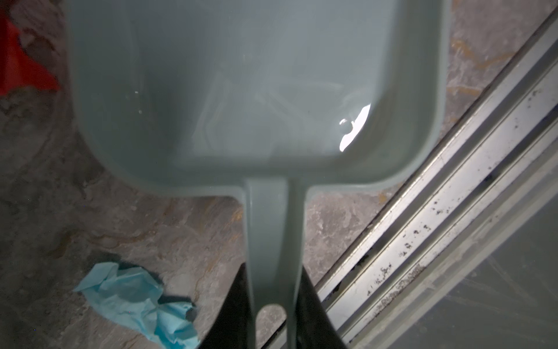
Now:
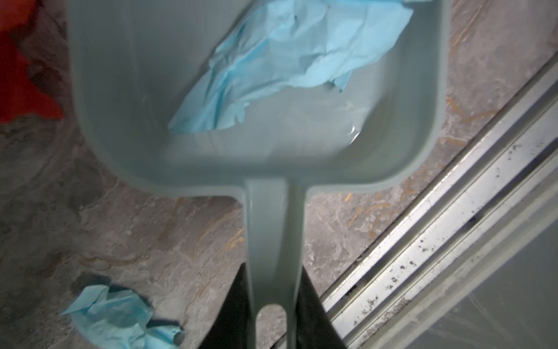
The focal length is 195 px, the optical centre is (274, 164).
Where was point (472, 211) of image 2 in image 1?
[489, 167]
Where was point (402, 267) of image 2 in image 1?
[415, 232]
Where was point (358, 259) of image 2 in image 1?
[369, 226]
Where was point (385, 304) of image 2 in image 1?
[399, 272]
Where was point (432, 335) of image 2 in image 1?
[450, 303]
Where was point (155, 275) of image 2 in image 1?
[163, 251]
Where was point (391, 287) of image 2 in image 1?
[405, 254]
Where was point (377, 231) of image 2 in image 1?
[388, 194]
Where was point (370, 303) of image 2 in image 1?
[384, 271]
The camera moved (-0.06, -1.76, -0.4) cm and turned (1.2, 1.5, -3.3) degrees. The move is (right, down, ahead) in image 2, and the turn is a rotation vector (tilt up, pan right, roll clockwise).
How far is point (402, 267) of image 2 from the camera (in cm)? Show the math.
In image 1: (415, 232)
Lens distortion: small, but non-square pixels can throw off triangulation
Estimated depth ≈ 14.6 cm
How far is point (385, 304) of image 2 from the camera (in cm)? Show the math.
In image 1: (399, 272)
Lens distortion: small, but non-square pixels can throw off triangulation
Estimated depth ≈ 15.5 cm
